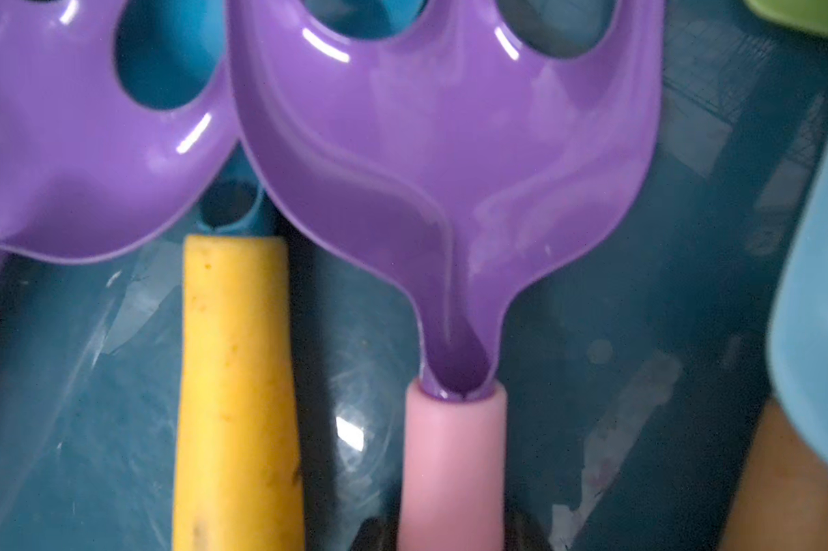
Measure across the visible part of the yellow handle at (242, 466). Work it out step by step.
Actual size ≈ 2.1 cm
Opposite edges: (176, 468), (299, 465)
Size in the image = √((299 − 176)² + (468 − 465)²) = 123 px
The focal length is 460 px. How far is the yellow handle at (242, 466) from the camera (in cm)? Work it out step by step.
Distance = focal length × actual size ÷ size in the image = 460 × 2.1 ÷ 123 = 7.9 cm
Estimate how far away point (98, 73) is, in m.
0.077
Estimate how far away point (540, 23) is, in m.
0.084
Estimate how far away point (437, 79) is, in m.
0.076
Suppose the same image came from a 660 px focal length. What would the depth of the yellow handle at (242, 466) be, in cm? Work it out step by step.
Distance = focal length × actual size ÷ size in the image = 660 × 2.1 ÷ 123 = 11.3 cm
